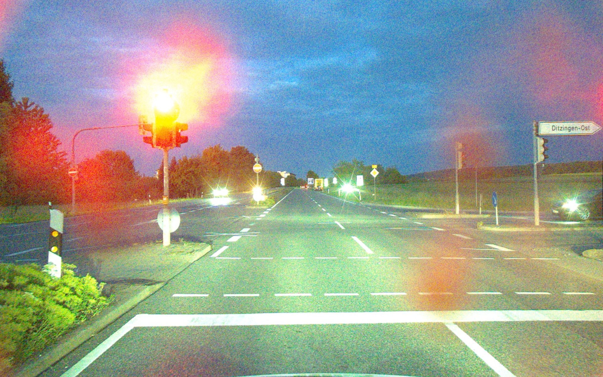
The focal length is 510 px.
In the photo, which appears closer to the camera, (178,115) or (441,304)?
(441,304)

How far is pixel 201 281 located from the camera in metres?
8.21

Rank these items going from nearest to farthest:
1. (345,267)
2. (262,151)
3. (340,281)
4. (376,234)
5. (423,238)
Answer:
(340,281) → (345,267) → (423,238) → (376,234) → (262,151)

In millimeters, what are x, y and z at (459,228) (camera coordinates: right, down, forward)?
(5822, 1561, 19274)

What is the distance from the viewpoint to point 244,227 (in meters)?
19.5

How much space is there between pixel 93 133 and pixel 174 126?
2730 cm

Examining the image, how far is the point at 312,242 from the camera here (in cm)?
1421

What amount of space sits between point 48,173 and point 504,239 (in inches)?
1381

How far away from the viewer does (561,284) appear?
8215 millimetres

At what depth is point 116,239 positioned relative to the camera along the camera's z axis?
15387 millimetres

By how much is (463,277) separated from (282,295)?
3.32 metres

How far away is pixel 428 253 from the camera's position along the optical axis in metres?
11.8

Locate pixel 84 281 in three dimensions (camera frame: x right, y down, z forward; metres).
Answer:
(-2.49, 1.03, 5.69)

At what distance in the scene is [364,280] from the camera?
833 cm

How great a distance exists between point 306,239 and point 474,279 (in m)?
7.04

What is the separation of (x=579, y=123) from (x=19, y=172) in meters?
33.8

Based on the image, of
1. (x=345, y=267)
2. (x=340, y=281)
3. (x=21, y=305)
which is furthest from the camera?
(x=345, y=267)

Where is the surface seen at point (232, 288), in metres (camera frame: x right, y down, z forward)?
(-1.13, 1.50, 7.74)

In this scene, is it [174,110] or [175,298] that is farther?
[174,110]

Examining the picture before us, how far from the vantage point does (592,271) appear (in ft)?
31.2

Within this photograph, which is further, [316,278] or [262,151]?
[262,151]

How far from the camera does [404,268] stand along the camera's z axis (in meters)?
9.56

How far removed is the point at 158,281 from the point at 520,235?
12.9 m
